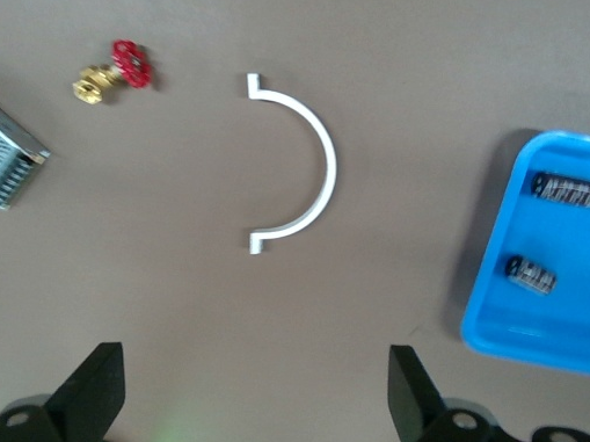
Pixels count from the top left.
What's the depth of the capacitors in this frame in inches? Tell me briefly.

Close to 18.4 inches.

What side-to-side motion aligns the claw with the capacitors in inches? Tell me briefly.

Around 12.1 inches right.

